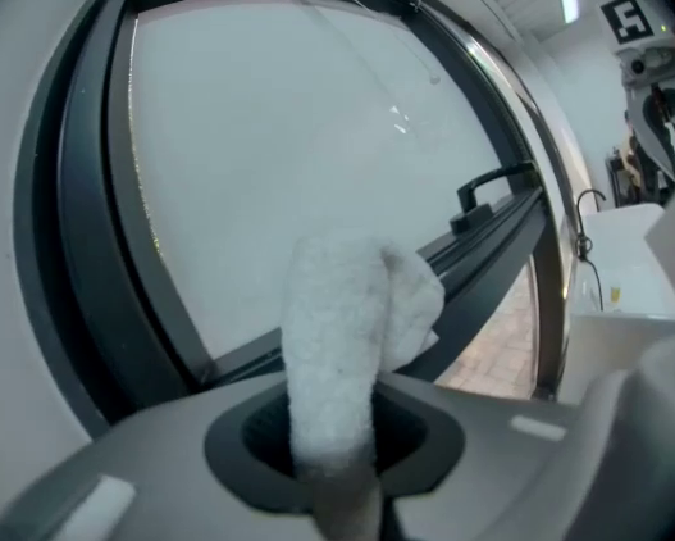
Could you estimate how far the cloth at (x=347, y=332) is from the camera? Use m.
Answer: approx. 0.08 m
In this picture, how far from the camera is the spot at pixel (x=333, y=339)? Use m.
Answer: approx. 0.08 m
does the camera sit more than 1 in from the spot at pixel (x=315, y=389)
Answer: yep
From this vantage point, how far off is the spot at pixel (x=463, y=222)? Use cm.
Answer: approx. 23 cm
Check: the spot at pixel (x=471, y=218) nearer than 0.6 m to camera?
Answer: yep
